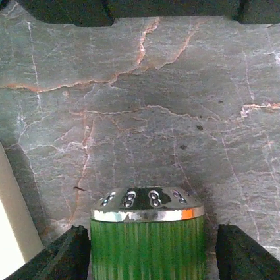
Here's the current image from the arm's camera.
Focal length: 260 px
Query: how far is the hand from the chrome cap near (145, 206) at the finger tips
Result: 24 mm
